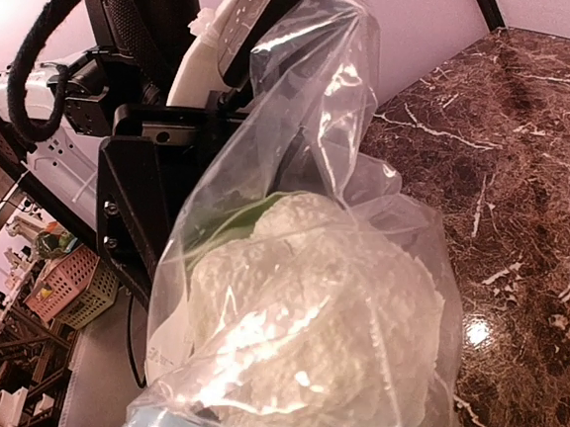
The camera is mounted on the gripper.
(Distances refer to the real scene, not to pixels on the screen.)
Q1. What distance is there between the spot at pixel 317,363 and the spot at pixel 38,365?
A1. Roughly 3666 millimetres.

Q2. Pick the nearer of the spot at pixel 172,114 and the spot at pixel 463,13.
A2. The closer one is the spot at pixel 172,114.

Q3. how far away is the spot at pixel 300,293 from the camera in this shot
A3. Around 73 millimetres.

Q4. How far does the camera sit from the spot at pixel 38,365?
A4. Around 2443 millimetres.

Q5. Please identify which of the spot at pixel 563,302 and the spot at pixel 90,186 is nearest the camera.
A5. The spot at pixel 563,302, by the look of it.

Q6. What's the camera depth reading for the spot at pixel 317,363?
A6. About 61 millimetres from the camera.

